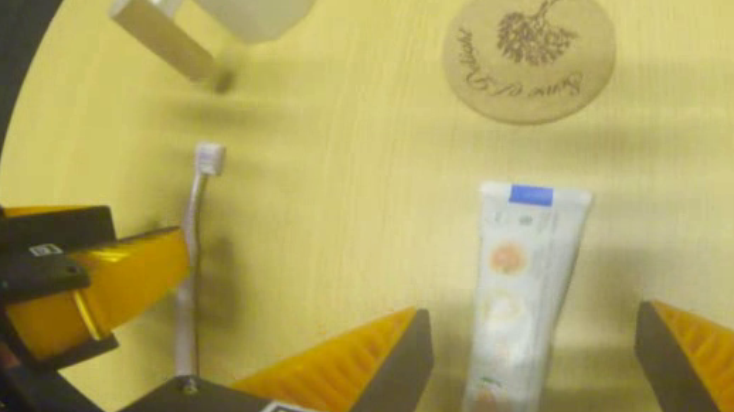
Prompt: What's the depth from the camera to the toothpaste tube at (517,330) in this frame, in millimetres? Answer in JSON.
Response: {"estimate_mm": 189}

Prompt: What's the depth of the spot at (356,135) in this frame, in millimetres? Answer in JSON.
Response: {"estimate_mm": 251}

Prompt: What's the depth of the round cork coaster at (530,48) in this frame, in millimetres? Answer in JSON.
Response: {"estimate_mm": 209}

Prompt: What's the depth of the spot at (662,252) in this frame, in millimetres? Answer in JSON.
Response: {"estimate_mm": 172}

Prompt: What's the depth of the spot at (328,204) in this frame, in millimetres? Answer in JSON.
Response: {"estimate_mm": 252}

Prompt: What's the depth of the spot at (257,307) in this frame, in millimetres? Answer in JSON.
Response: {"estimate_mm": 265}

